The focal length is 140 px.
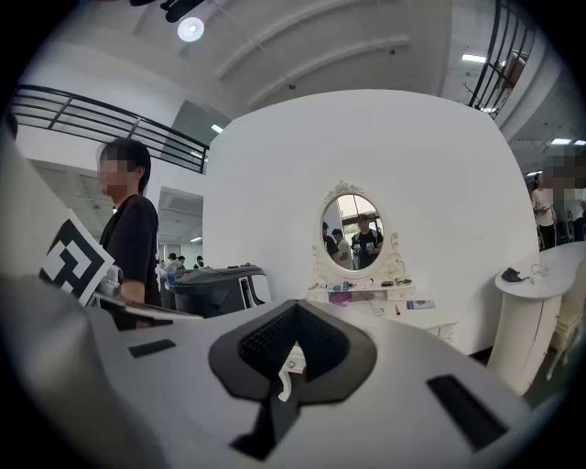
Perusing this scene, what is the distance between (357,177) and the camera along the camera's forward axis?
3.107 feet

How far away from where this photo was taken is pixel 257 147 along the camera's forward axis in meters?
1.55

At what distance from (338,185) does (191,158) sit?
3.13 meters

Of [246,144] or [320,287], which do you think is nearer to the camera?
[320,287]

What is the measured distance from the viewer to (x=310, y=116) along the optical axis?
119.2 centimetres

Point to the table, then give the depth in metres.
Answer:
(402, 316), 0.502 metres

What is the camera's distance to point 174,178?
1809 mm

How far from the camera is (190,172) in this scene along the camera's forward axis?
2.09 m

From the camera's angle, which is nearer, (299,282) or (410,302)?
(410,302)

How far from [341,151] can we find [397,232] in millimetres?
761

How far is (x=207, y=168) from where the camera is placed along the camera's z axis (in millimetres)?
2320

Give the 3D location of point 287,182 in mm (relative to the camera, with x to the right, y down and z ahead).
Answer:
(-84, -484, 1259)

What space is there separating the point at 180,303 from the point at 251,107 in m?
4.56

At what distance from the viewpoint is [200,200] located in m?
2.38

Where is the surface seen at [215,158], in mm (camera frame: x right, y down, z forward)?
(-1501, -1391, 2167)

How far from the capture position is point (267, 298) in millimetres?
1052

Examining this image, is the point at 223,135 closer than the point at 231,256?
No

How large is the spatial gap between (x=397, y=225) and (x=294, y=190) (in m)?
0.87
